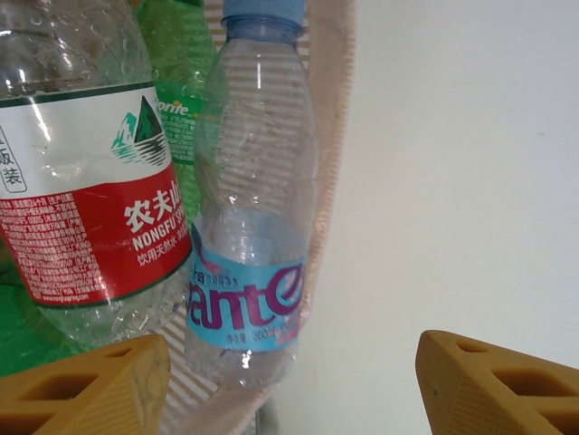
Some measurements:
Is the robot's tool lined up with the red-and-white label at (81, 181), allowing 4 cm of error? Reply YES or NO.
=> NO
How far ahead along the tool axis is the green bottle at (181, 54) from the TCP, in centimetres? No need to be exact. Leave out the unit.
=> 10
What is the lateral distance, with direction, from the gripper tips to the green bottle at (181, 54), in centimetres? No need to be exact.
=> 5 left
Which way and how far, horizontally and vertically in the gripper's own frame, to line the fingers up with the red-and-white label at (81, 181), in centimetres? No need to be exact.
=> 6 left, 4 up
